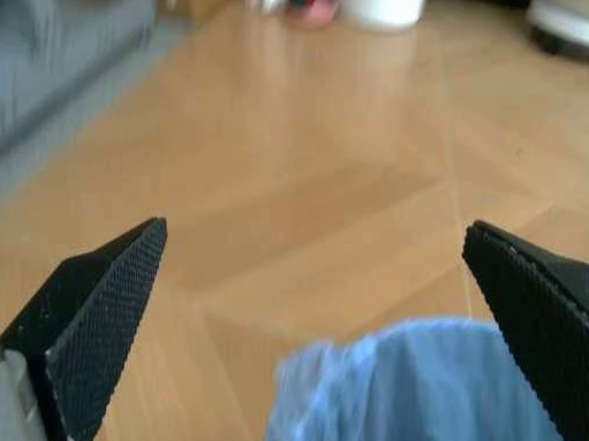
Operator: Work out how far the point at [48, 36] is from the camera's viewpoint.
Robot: Close to 29.9 in.
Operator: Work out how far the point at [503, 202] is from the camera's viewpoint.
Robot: Close to 30.1 in.
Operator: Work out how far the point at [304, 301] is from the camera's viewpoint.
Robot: Close to 22.2 in.
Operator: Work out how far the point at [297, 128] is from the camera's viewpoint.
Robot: Close to 34.9 in.
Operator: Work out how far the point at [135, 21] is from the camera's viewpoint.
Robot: Close to 40.6 in.
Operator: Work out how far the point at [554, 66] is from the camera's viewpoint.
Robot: Close to 50.6 in.
